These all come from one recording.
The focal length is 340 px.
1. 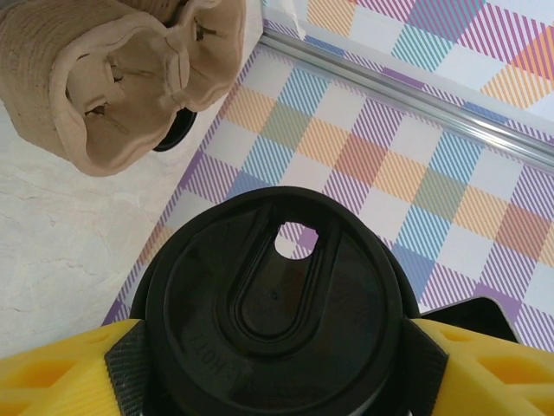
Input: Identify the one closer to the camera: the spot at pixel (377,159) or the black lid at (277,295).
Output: The black lid at (277,295) sits closer.
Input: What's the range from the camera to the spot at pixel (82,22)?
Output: That's 197 millimeters.
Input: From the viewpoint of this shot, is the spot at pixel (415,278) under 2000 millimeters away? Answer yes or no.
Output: Yes.
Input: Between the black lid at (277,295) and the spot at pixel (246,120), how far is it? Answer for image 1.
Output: Somewhere around 687 millimeters.
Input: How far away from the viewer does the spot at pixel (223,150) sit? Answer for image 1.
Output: Its depth is about 736 millimeters.
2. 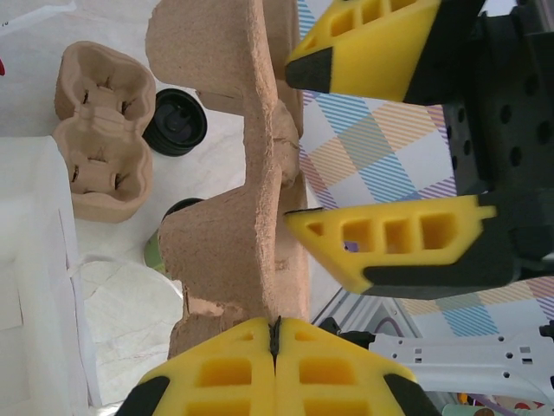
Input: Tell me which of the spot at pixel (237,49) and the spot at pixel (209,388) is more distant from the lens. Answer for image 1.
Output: The spot at pixel (237,49) is further.
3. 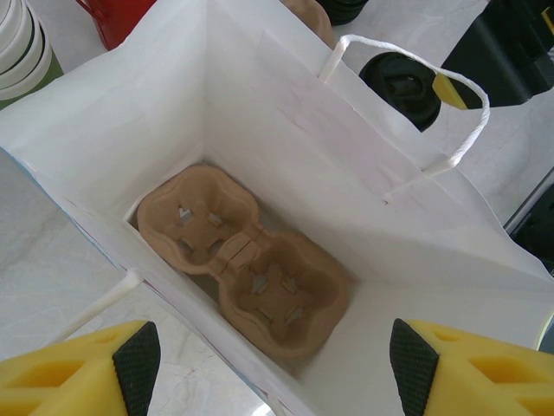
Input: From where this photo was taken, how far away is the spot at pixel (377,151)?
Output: I'd estimate 167 millimeters.
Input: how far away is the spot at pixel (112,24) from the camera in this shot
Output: 337 millimeters or so.
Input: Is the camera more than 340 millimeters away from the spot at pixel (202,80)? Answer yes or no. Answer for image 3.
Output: No.
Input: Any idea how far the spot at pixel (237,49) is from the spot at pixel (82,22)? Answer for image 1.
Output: Close to 174 millimeters.
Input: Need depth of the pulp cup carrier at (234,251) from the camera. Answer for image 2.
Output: 94 millimeters.
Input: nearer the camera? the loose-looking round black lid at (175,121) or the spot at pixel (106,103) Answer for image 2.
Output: The spot at pixel (106,103), I think.
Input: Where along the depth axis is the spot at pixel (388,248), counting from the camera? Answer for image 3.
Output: 240 millimeters from the camera.
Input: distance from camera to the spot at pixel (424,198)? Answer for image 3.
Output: Depth: 171 millimeters.
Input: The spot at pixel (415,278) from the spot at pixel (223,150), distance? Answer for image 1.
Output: That's roughly 477 millimeters.
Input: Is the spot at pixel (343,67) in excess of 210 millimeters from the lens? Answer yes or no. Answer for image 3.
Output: No.
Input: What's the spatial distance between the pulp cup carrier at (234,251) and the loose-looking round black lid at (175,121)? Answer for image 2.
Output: 453 millimeters or so.
